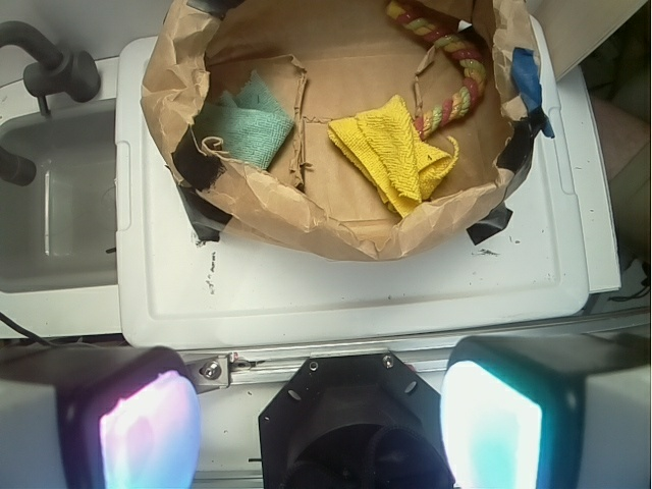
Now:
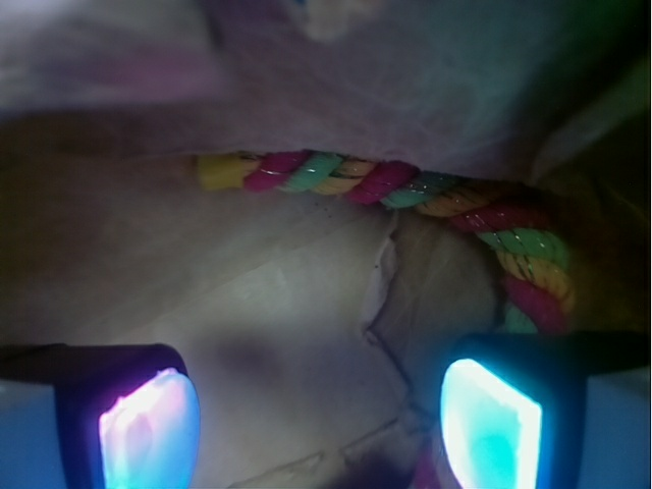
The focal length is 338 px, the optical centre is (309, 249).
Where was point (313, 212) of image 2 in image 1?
[409, 44]
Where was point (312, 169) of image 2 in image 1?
[419, 21]
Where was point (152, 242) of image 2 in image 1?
[354, 29]
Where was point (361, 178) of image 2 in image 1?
[431, 30]
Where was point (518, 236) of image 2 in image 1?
[471, 62]
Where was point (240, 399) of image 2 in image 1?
[362, 90]
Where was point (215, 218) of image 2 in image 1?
[377, 31]
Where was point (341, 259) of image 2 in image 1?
[413, 61]
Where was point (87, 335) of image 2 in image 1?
[315, 52]
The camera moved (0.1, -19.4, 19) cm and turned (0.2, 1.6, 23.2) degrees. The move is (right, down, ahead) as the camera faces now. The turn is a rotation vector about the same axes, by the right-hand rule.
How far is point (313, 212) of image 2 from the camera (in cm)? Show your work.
Match in image 1: (409, 44)
Lens distortion: too large to triangulate
Estimated depth ≈ 11.0 cm
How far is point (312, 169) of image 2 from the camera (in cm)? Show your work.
Match in image 1: (419, 21)
Lens distortion: too large to triangulate
Estimated depth ≈ 8.8 cm
